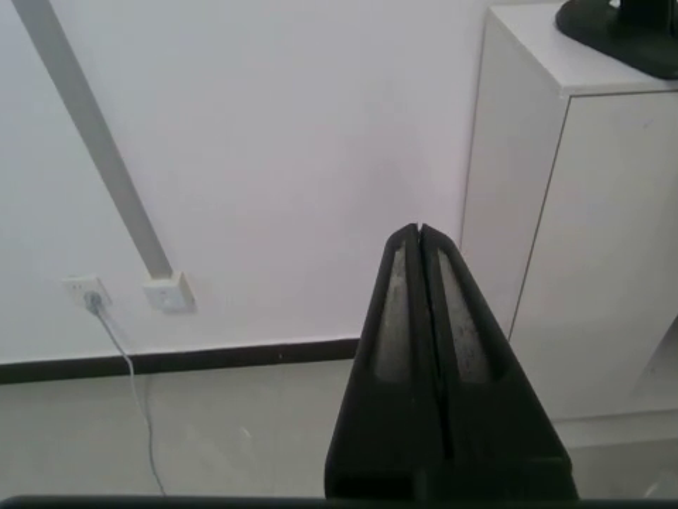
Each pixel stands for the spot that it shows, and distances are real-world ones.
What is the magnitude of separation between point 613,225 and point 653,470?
56.6cm

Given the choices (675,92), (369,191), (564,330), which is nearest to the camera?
(675,92)

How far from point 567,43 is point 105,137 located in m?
0.529

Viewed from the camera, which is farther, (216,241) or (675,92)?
(216,241)

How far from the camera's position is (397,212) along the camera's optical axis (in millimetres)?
672

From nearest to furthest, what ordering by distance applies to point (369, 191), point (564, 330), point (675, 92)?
point (675, 92), point (564, 330), point (369, 191)

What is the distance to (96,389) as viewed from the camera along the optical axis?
2.904 ft

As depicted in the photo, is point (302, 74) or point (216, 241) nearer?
point (302, 74)

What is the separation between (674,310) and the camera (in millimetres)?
497

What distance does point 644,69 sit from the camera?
1.058 ft

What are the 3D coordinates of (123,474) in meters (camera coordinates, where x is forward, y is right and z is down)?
(0.784, -0.356, 0.365)

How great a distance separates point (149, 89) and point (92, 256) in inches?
11.43

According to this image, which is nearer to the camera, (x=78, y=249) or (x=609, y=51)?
(x=609, y=51)

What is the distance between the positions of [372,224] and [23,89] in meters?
0.451

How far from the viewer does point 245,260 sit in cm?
72.5

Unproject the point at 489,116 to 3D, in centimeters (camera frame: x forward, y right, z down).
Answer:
(51.0, 17.0, -15.6)

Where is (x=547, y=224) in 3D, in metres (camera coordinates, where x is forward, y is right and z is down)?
(0.395, 0.185, -0.027)

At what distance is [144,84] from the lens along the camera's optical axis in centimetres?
55.5

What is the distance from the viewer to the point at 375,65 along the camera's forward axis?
21.34 inches

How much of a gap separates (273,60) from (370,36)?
11.5 centimetres

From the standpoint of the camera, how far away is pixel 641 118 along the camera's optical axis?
332 mm

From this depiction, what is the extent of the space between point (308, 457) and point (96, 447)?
36.6 cm

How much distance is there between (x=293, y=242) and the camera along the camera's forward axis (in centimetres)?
70.4
